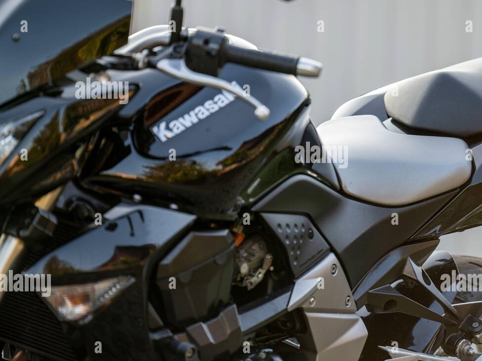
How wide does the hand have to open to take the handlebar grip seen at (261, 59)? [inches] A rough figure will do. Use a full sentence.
The handlebar grip seen at (261, 59) is approximately 1 in in width.
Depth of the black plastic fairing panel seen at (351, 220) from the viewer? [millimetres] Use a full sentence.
From the lens, the black plastic fairing panel seen at (351, 220) is about 2078 mm away.
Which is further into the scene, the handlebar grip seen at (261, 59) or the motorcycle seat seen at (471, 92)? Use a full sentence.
Ranking the handlebar grip seen at (261, 59) and the motorcycle seat seen at (471, 92) by depth, the farther comes out as the motorcycle seat.
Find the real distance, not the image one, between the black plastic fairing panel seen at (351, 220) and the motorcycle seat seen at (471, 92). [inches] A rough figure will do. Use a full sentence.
In the real scene, the black plastic fairing panel seen at (351, 220) and the motorcycle seat seen at (471, 92) are separated by 17 in, point to point.
